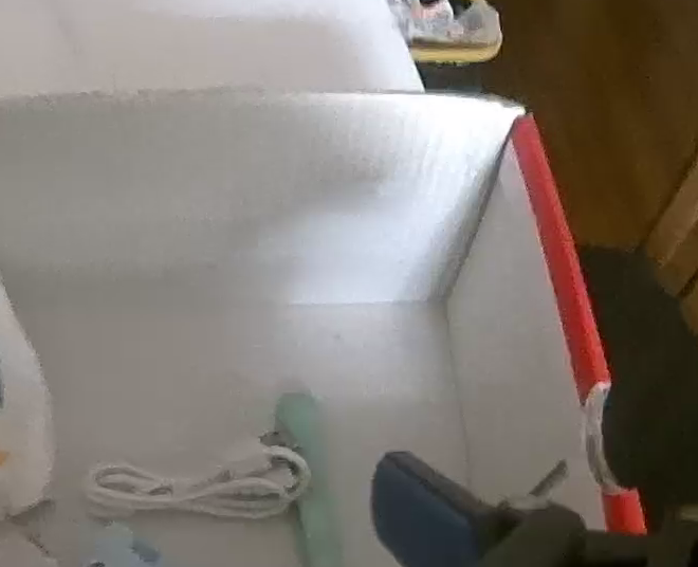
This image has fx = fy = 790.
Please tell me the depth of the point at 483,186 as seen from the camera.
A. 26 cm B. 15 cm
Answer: A. 26 cm
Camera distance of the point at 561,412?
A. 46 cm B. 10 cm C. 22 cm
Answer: C. 22 cm
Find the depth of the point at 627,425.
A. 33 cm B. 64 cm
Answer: B. 64 cm
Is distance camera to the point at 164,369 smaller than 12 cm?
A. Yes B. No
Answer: B. No
